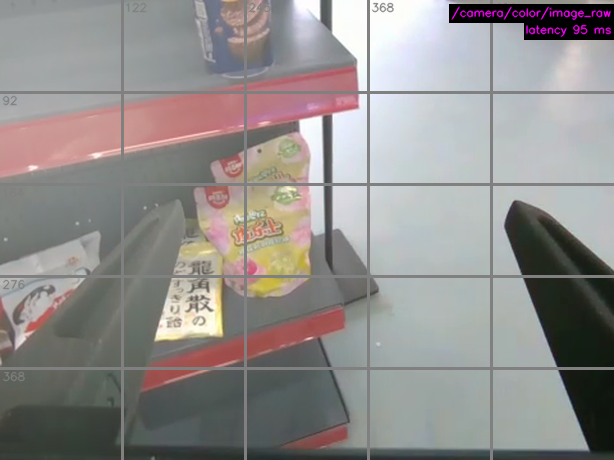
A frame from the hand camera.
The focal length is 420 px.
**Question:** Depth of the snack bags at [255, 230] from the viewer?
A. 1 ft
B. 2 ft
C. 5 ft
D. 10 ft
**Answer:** B

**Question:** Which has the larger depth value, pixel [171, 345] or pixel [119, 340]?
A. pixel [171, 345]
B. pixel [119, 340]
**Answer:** A

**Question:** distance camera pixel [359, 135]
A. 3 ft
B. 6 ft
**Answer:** B

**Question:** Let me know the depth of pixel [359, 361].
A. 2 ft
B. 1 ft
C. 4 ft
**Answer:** C

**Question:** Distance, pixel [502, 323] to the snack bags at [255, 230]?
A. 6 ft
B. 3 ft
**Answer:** B

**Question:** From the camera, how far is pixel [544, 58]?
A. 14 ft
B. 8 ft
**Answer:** B

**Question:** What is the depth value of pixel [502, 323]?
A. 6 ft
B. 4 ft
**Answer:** B

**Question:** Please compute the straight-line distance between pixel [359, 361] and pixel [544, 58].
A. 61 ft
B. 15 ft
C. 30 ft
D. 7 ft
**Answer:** D

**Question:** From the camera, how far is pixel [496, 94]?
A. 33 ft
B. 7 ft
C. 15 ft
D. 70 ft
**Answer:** B

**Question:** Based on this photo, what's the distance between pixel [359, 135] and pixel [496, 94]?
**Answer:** 3 ft

